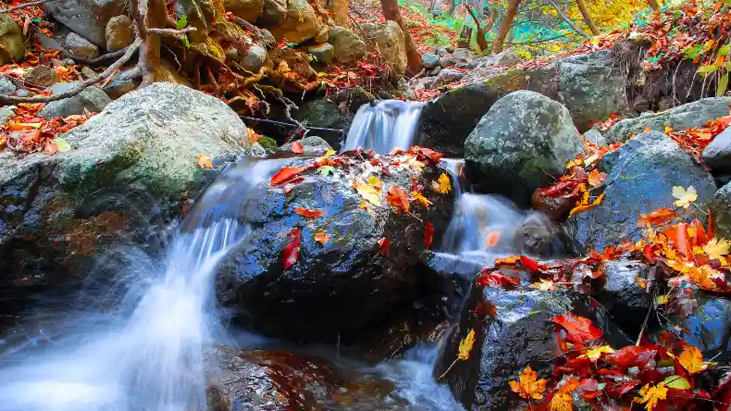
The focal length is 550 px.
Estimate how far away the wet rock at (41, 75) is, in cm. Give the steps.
Endpoints: (25, 77), (57, 77)
Real size: about 37.7 cm
Apparent size = 57 - 25 = 32 px
Distance = focal length * real size / apparent size = 550 * 37.7 / 32 = 648.0 cm
